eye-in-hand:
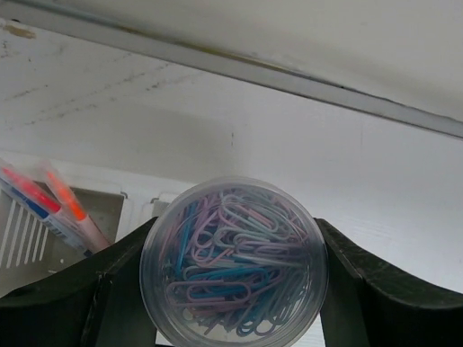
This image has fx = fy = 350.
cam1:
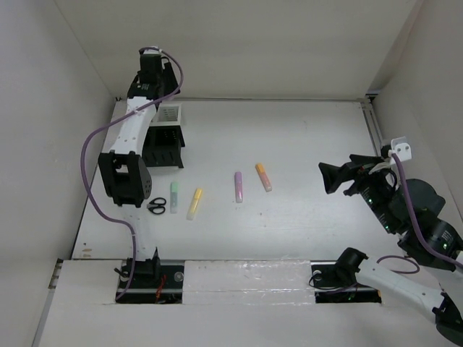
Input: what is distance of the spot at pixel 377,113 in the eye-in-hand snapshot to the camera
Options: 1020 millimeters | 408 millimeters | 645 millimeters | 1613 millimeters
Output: 408 millimeters
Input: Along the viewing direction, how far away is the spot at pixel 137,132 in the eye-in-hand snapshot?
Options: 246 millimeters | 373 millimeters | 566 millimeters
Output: 373 millimeters
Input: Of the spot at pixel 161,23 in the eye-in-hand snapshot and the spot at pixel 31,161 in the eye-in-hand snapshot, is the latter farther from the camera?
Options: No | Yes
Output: No
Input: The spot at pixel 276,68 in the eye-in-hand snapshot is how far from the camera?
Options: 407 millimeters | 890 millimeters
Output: 407 millimeters
